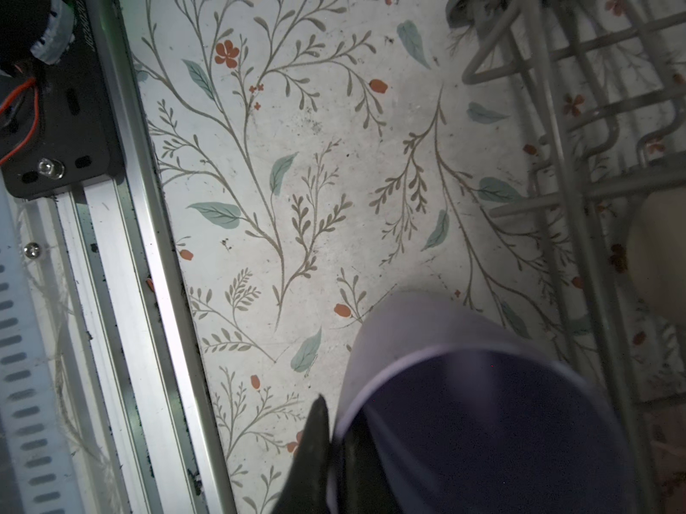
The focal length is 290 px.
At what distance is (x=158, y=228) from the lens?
18.4 centimetres

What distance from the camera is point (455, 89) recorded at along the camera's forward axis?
0.579ft

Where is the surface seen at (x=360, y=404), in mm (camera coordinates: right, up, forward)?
(4, -34, 73)

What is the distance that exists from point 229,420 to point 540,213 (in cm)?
23.2

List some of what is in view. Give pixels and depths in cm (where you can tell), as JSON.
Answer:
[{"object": "lilac opaque plastic tumbler", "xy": [475, 401]}, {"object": "floral table mat", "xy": [297, 178], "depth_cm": 18.1}]

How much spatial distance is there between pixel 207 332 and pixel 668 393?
28.9 cm

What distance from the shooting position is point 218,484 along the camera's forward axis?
0.19 meters

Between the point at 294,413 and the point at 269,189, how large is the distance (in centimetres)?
13.4

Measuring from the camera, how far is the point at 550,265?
0.18m

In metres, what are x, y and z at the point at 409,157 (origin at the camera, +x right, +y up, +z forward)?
(0.041, 0.058, 0.179)

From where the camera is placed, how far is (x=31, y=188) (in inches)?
6.84

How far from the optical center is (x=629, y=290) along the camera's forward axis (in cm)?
17.8

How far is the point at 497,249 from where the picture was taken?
0.18 metres

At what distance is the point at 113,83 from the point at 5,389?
0.20m

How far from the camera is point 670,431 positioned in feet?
0.59
